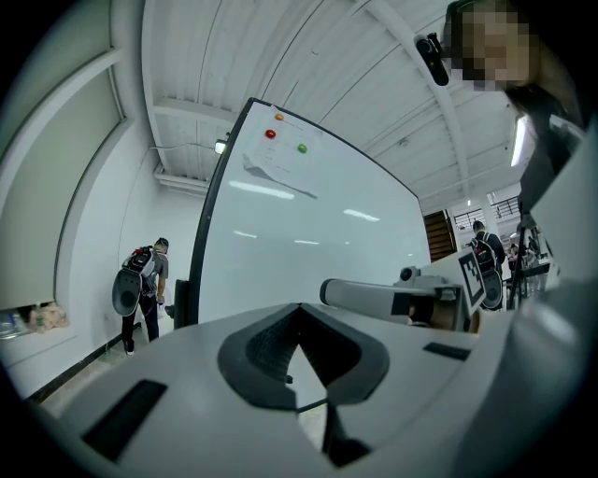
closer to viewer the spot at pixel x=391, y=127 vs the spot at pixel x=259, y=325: The spot at pixel x=259, y=325.
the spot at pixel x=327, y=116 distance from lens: 1.39 metres.
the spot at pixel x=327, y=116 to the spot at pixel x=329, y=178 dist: 1.69 metres.
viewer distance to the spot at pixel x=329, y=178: 0.37 metres.
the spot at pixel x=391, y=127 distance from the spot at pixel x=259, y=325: 2.31 metres.
